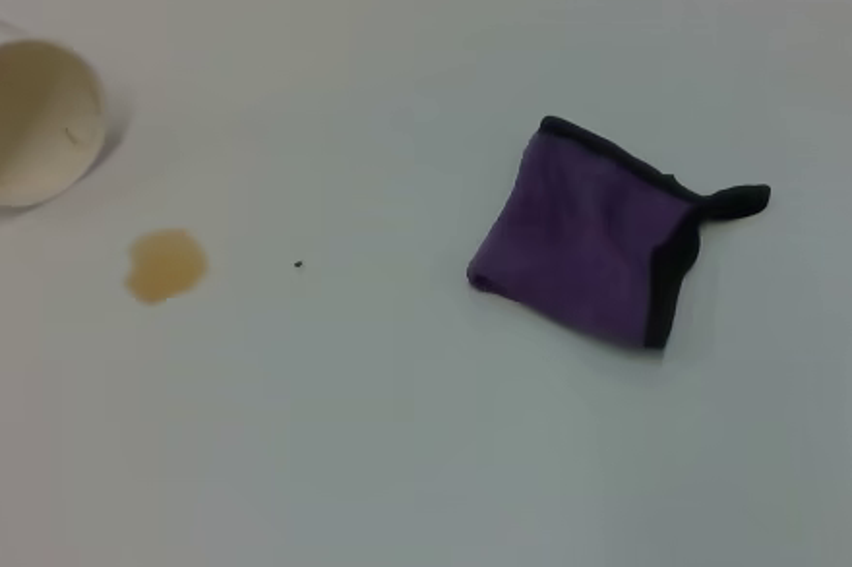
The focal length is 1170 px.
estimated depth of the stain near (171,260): 0.598 metres
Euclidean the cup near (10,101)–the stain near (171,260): 0.104 metres
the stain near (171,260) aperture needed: 0.040 metres
